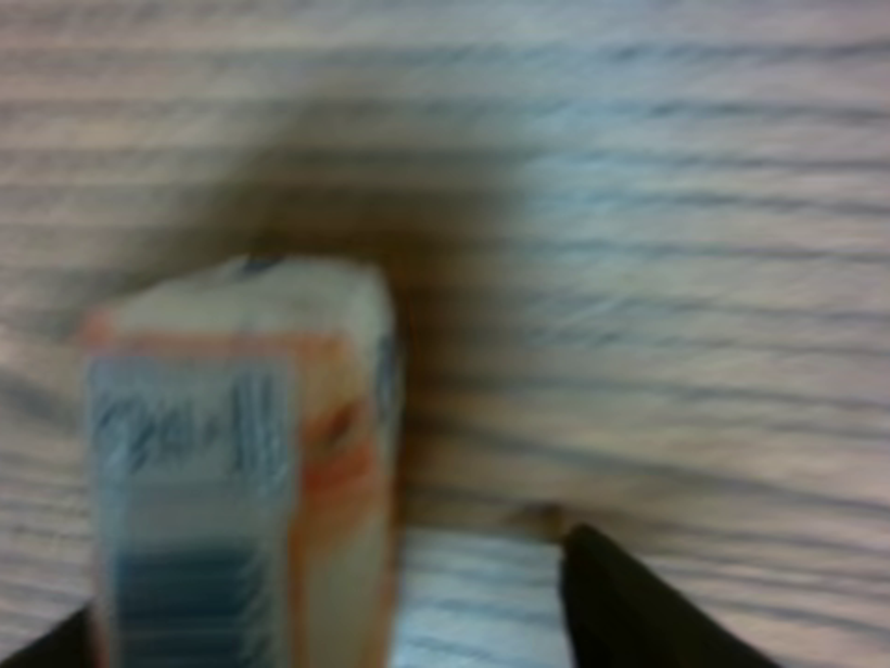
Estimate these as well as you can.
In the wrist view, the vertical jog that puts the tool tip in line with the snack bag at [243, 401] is 39 mm up.
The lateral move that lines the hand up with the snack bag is 16 mm to the left.
